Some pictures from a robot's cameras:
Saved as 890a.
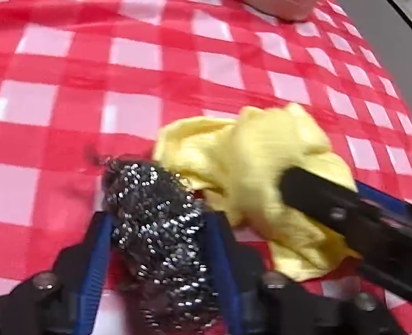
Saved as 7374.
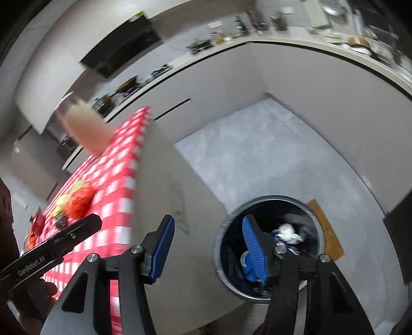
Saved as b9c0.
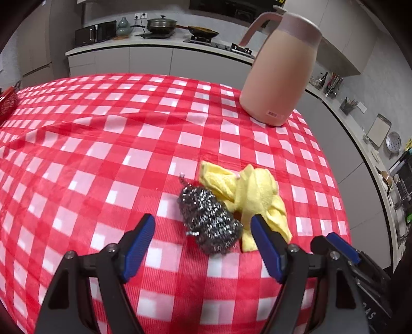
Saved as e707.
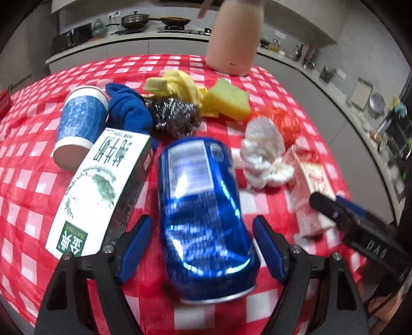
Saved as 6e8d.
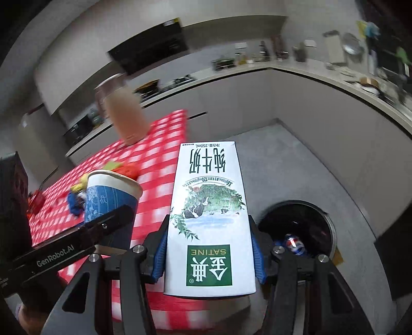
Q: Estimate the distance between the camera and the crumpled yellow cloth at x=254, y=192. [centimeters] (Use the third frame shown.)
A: 14.2
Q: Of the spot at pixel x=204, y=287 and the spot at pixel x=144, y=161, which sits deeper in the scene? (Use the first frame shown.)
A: spot at pixel x=144, y=161
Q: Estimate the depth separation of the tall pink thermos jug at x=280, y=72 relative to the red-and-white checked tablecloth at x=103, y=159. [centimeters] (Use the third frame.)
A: 3.1
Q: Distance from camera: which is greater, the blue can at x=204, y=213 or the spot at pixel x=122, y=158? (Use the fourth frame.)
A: spot at pixel x=122, y=158
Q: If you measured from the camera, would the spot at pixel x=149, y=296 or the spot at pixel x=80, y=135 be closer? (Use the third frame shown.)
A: spot at pixel x=149, y=296
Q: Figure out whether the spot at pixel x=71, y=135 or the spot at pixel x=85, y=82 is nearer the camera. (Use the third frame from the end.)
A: spot at pixel x=71, y=135
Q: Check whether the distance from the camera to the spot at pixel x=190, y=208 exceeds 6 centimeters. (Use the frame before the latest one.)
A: yep
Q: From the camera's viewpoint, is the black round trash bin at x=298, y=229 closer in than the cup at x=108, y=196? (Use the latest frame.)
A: nope
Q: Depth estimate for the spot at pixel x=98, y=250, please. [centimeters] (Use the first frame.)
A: 9.5
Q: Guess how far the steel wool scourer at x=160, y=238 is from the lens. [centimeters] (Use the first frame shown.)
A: 11.4
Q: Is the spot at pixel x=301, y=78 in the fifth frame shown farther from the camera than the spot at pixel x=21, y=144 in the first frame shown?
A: yep
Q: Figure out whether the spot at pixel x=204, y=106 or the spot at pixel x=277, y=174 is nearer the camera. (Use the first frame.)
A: spot at pixel x=277, y=174
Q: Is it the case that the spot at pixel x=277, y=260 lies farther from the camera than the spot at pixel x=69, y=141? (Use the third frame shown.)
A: nope
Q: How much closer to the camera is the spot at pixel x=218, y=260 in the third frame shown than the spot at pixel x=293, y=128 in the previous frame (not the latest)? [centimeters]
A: 3.8
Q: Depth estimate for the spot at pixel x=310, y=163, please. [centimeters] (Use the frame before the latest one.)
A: 16.3
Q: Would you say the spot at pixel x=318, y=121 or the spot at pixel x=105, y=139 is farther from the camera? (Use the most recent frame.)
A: spot at pixel x=105, y=139
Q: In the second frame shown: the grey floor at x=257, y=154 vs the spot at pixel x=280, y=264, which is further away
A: grey floor at x=257, y=154
